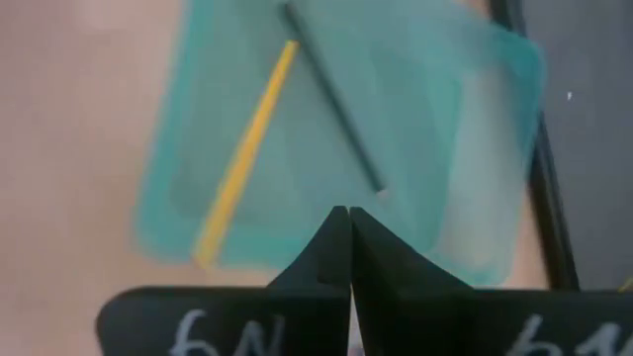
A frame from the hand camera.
How far away does the yellow pencil located at column 242, row 159 sit from the point where this was shot, in centimeters? Round it.
23
Work out how far the teal tray located at column 445, row 148 is from the camera's viewpoint. Answer in centimeters. Round it.
29
I need to know which is nearer the camera, the point at column 253, row 128 or the point at column 499, row 102.
point at column 253, row 128
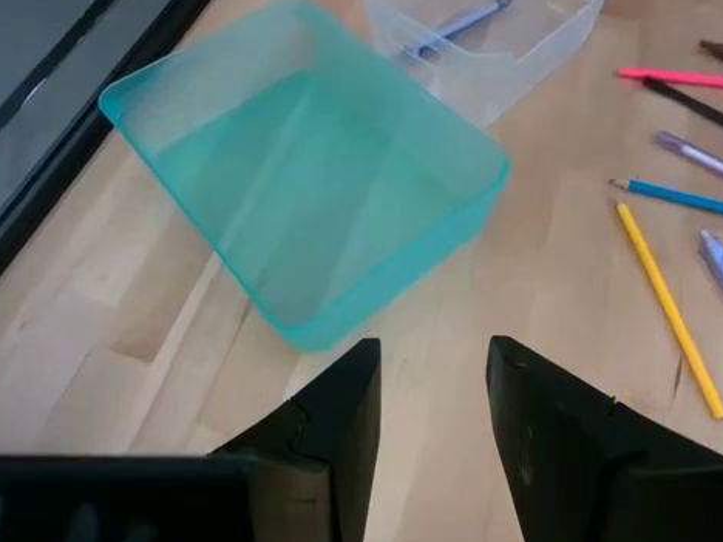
How far away does the teal tray located at column 306, row 196 sit from the point where this was shot, in centimeters? Round it.
40
Work out how far the point at column 257, row 124 is from the camera's viewpoint. Answer in centimeters. Round it.
44
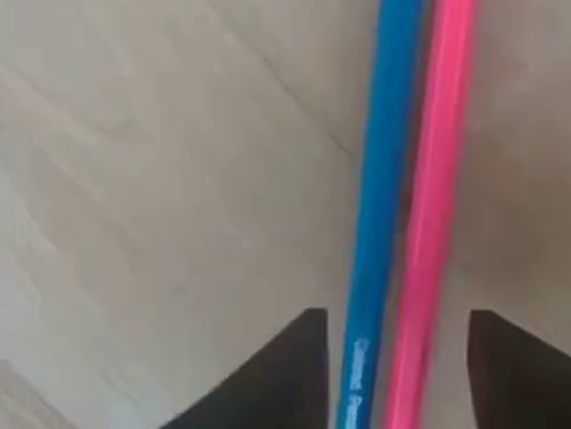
How far away does the blue pencil located at column 379, row 208 sit from the point where this was shot, in centimeters? Round it.
10
Work out how far the point at column 536, row 395 is from the camera's viewpoint. Answer in centimeters. Round it.
7
